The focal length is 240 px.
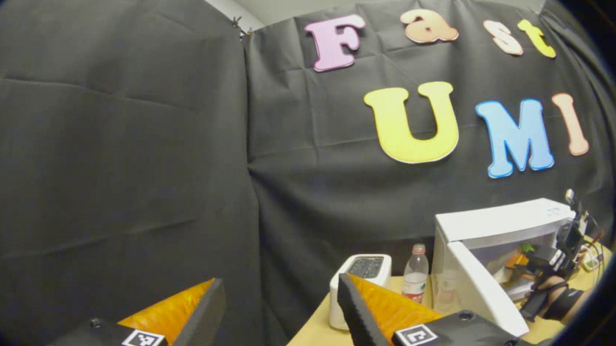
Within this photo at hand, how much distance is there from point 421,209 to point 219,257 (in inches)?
28.53

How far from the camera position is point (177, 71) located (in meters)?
0.666

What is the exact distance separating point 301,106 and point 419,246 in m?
0.744

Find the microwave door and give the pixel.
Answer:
(481, 286)

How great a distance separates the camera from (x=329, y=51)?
3.170 ft

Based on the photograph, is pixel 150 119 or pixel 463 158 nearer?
pixel 150 119

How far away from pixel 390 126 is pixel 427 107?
178 mm

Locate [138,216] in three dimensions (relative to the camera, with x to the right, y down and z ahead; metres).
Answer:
(-0.431, 0.128, 0.481)

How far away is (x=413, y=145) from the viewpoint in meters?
0.791

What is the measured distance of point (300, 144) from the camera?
36.40 inches

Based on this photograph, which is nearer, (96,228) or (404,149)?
(96,228)

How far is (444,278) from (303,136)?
29.39 inches

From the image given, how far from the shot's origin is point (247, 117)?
1024mm

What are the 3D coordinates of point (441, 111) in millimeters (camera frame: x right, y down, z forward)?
(512, -259, 763)

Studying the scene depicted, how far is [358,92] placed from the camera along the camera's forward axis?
2.899 ft

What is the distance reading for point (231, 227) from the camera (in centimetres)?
78.7

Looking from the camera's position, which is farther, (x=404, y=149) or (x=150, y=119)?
(x=404, y=149)

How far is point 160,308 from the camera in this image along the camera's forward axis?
8.3 centimetres
